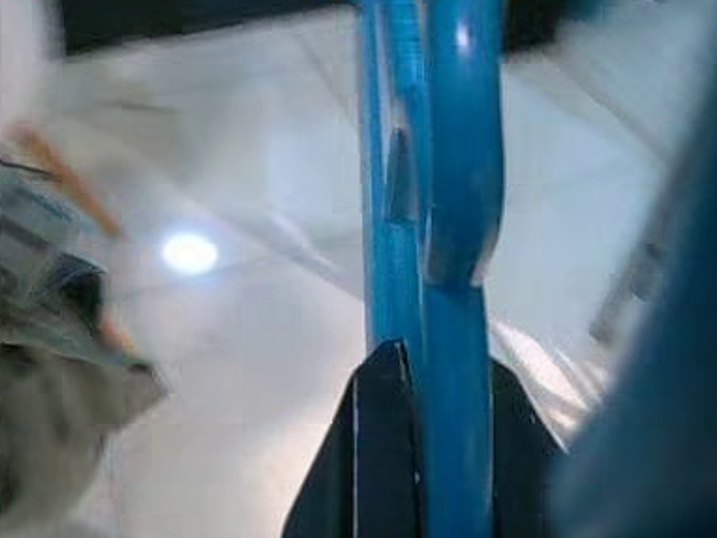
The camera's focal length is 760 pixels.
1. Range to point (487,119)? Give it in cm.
6.5
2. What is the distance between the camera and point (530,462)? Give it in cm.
7.7
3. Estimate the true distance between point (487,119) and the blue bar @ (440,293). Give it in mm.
17
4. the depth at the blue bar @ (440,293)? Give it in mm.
72
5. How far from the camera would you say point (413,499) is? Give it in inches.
2.9
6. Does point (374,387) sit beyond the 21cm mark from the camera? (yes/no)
no
